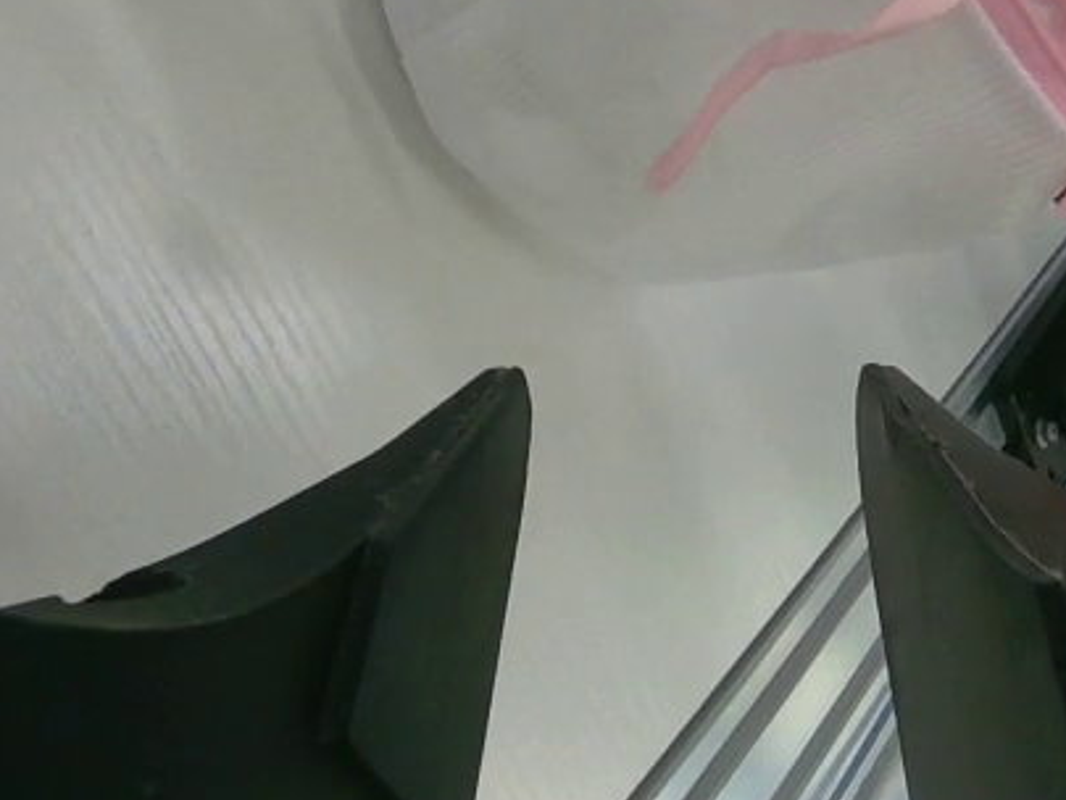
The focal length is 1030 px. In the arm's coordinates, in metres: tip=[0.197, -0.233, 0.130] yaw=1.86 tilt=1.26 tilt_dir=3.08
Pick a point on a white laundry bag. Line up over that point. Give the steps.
White laundry bag: pixel (740, 17)
Spot straight below the gripper: (316, 433)
Offset right in the image: about 0.021 m
Offset up in the image: about 0.070 m
Image right, in the arm's axes = (cos(yaw), sin(yaw)) = (cos(1.86), sin(1.86)) = (-0.285, 0.958)
Image up, in the arm's axes = (-sin(yaw), cos(yaw)) = (-0.958, -0.285)
Move = offset right * image right + offset up * image up = 0.021 * (-0.285, 0.958) + 0.070 * (-0.958, -0.285) = (-0.073, 0.000) m
New position = tip + move = (0.197, -0.233) + (-0.073, 0.000) = (0.124, -0.233) m
Length of the move = sqrt((-0.073)^2 + 0.000^2) = 0.073 m
Lined up already (within 0.02 m)? 0.073 >= 0.02, so no
